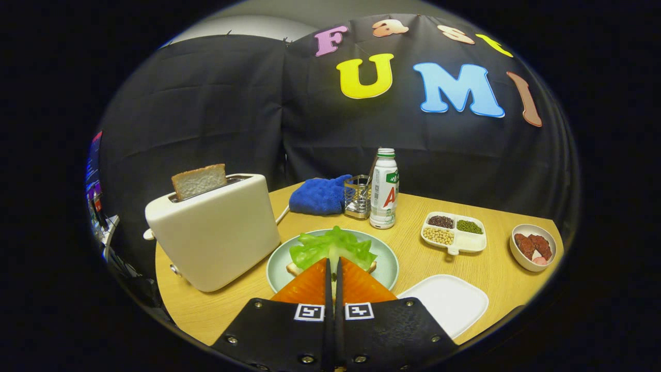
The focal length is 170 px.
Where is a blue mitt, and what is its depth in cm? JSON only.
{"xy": [320, 195], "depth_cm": 46.7}
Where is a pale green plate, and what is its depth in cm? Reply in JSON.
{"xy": [387, 258], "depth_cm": 25.7}
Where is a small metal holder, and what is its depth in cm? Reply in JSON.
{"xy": [357, 196], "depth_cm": 43.8}
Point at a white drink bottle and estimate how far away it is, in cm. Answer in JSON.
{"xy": [384, 188], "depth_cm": 35.2}
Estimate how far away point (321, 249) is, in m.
0.164
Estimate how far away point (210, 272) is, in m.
0.171
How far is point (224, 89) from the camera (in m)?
0.605
